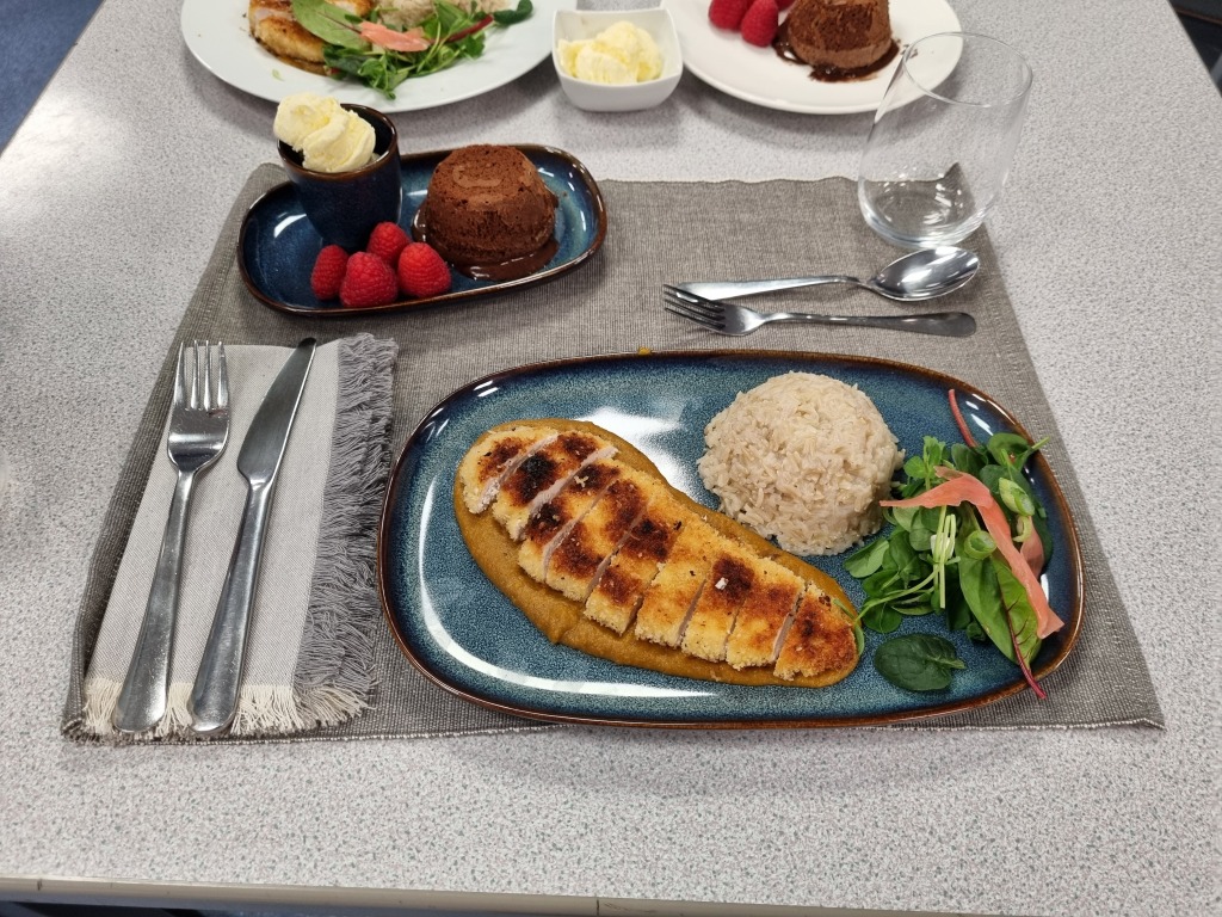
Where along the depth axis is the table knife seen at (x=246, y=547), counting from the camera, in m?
0.498 m
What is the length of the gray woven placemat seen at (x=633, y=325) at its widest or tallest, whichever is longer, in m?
0.502 m
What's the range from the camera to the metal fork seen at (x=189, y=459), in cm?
53.0 cm
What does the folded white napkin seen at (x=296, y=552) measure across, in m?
0.117 m
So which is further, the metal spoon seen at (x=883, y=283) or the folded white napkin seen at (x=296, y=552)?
the metal spoon
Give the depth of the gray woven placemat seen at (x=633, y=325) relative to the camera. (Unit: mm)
615 mm
